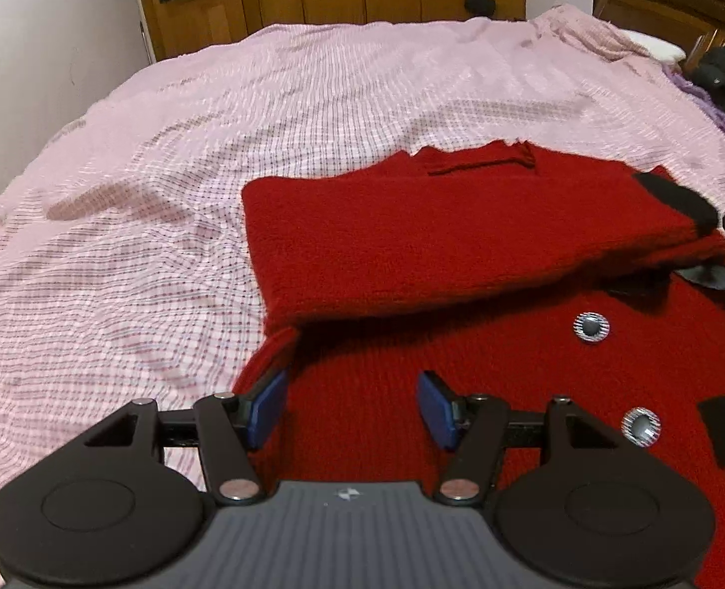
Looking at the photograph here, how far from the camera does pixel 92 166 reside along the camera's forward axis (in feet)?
1.474

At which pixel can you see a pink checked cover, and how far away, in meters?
(127, 254), 0.295 meters

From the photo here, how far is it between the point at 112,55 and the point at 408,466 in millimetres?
3353

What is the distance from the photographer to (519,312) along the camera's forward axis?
223 mm

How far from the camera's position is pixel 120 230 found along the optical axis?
327 mm

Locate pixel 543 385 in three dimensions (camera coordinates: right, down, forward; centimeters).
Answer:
(10.3, 5.1, 18.9)

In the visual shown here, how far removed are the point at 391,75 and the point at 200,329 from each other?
1.839 ft

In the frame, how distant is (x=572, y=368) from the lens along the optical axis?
19.3 cm

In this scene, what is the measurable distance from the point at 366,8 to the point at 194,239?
2.537 metres

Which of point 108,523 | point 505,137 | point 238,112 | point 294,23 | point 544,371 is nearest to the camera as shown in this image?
point 108,523

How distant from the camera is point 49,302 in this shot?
0.882 ft

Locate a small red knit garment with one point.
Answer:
(450, 229)

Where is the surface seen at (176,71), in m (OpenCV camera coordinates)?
(-0.554, -0.671, 0.870)

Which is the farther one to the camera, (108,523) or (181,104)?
(181,104)

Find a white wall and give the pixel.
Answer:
(26,53)

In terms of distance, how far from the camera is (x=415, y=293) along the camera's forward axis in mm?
193

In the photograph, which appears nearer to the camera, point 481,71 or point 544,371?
point 544,371

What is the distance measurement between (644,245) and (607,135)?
300 mm

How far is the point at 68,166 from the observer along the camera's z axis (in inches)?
19.10

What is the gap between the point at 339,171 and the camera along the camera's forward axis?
1.203ft
